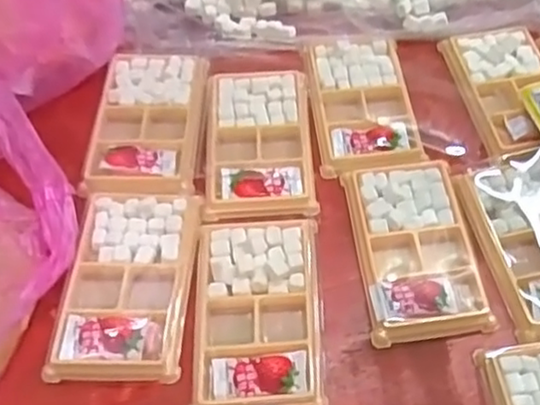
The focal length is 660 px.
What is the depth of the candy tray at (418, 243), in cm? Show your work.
Edges: (403, 165), (435, 338)
Actual span ≈ 11.9 cm
Apparent span = √((435 - 403)² + (338 - 165)²) = 176 px
Distance = focal length × actual span / apparent span = 660 × 11.9 / 176 = 44.6 cm
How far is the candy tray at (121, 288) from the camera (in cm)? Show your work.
Edges: (121, 192), (121, 381)
Actual span ≈ 12.2 cm
Apparent span = 381 - 192 = 189 px
Distance = focal length × actual span / apparent span = 660 × 12.2 / 189 = 42.6 cm
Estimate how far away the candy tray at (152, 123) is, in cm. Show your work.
Edges: (144, 54), (144, 193)
Actual span ≈ 10.5 cm
Apparent span = 193 - 54 = 139 px
Distance = focal length × actual span / apparent span = 660 × 10.5 / 139 = 49.9 cm
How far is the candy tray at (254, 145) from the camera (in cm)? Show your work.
Edges: (260, 72), (260, 218)
Actual span ≈ 10.9 cm
Apparent span = 218 - 72 = 146 px
Distance = focal length × actual span / apparent span = 660 × 10.9 / 146 = 49.3 cm
